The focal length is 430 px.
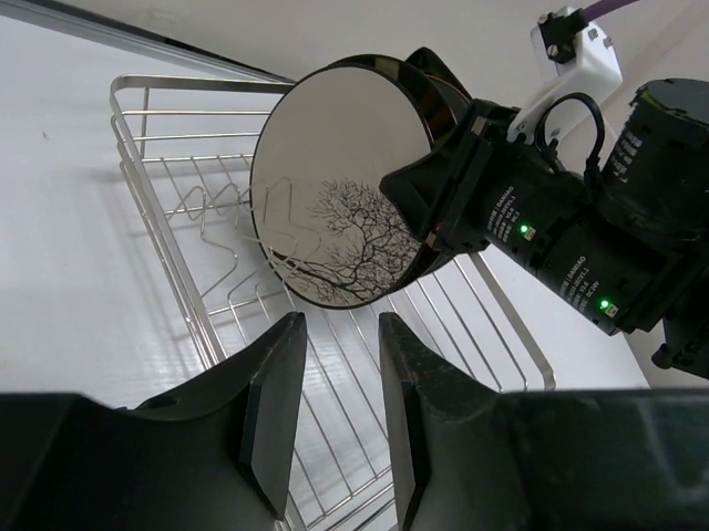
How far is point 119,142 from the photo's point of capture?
0.372 metres

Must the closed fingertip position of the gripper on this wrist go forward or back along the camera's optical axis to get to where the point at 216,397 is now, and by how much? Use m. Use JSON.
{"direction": "back", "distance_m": 0.074}

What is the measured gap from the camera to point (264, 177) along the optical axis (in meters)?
0.431

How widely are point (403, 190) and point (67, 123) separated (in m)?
0.341

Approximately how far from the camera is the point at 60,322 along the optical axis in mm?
334

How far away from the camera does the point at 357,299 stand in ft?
1.258

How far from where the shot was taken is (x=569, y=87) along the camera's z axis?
23.4 cm

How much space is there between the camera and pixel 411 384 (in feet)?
0.274

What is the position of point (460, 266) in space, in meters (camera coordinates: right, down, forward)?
(0.148, -0.008, 0.624)

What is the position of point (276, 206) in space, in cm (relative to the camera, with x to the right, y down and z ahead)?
(-8.0, -6.4, 42.5)

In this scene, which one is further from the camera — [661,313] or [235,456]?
[661,313]

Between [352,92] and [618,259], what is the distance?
25.2cm

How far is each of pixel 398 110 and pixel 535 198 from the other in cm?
15.2

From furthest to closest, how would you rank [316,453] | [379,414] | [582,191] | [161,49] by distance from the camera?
[161,49]
[379,414]
[316,453]
[582,191]

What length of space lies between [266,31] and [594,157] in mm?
508

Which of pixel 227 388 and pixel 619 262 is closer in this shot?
pixel 227 388

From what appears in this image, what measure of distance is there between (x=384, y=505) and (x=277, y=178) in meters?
0.321

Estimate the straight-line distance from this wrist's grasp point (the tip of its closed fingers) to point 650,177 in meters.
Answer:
0.143

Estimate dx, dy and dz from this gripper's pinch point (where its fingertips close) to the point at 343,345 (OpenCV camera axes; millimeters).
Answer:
(-8, 61, 304)

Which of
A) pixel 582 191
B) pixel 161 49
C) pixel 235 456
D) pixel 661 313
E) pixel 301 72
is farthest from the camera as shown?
pixel 301 72

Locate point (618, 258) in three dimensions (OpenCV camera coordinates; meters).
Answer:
(0.127, -0.007, 0.209)

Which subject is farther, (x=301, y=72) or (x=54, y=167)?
(x=301, y=72)

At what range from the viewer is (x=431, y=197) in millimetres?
308

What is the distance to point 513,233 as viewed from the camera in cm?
24.7

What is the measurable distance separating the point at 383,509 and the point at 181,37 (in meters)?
0.592

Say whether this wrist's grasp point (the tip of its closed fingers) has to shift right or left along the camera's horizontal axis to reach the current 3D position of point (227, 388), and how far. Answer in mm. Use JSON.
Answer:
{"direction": "left", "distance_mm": 18}

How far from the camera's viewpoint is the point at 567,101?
0.794 ft
